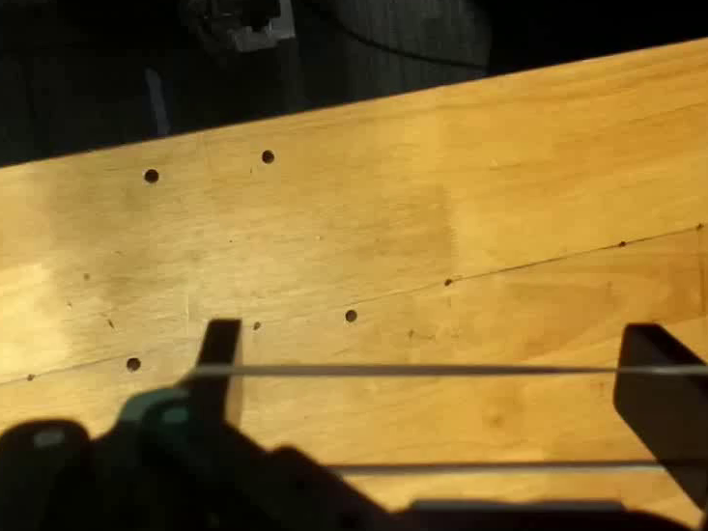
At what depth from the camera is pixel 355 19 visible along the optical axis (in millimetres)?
1229

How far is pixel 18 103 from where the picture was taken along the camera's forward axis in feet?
3.662

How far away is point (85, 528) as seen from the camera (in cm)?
10.5

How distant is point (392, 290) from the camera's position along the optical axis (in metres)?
0.524

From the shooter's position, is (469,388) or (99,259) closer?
(99,259)

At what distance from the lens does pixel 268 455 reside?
0.097 metres

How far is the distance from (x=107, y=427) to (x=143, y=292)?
0.100m

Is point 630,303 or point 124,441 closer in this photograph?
point 124,441

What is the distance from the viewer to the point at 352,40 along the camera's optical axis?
1233mm

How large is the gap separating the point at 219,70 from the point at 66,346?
32.00 inches

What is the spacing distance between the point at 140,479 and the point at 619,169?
0.512m

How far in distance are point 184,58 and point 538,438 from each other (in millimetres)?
875

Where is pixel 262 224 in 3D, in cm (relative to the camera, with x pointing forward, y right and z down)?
(49.0, -6.4, -2.9)

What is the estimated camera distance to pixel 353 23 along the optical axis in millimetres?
1229

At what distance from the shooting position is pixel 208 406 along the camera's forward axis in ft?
0.392

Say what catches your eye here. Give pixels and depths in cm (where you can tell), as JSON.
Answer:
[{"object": "rubber band", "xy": [431, 371]}, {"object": "wooden table", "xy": [355, 217], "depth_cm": 50.6}]

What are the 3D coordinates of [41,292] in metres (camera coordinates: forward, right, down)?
(0.460, -0.209, 0.018)

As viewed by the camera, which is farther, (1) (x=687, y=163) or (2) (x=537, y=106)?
(1) (x=687, y=163)
